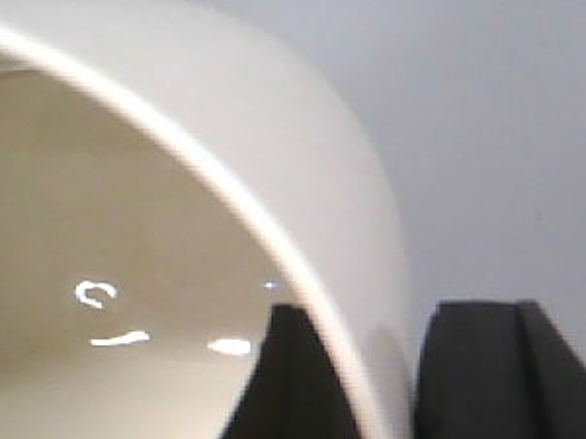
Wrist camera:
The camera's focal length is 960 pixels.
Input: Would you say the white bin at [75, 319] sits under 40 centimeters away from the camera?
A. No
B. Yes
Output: B
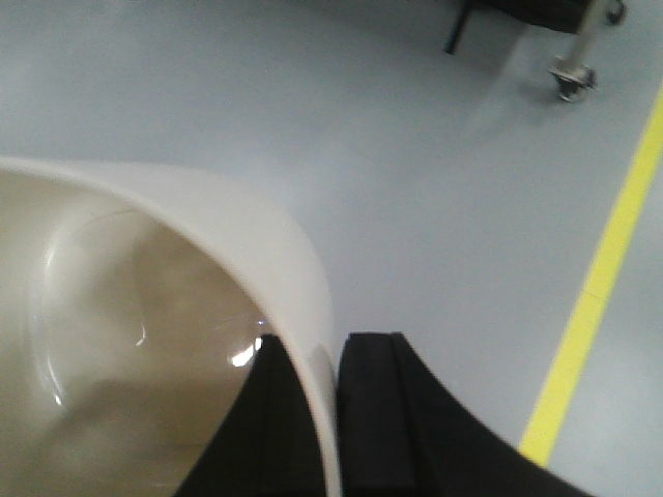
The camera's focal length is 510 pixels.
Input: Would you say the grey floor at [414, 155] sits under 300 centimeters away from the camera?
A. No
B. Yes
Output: B
